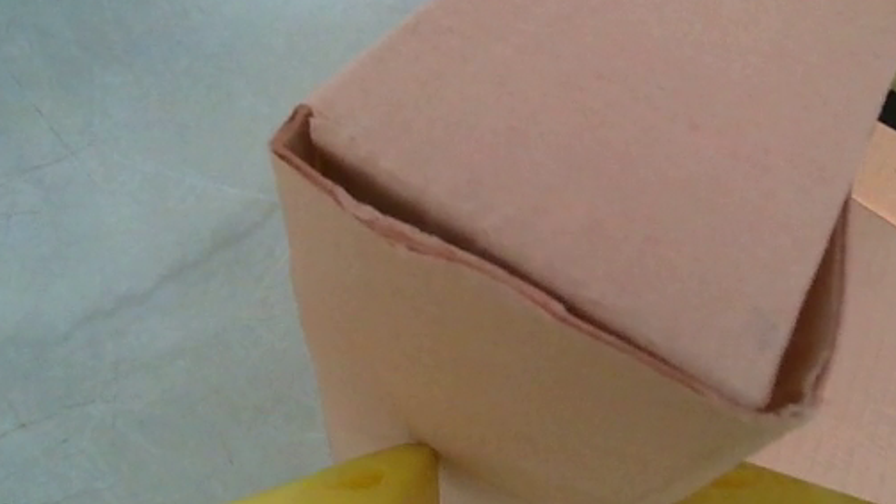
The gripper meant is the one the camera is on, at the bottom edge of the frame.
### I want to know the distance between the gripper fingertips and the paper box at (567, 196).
5.4cm in a straight line.

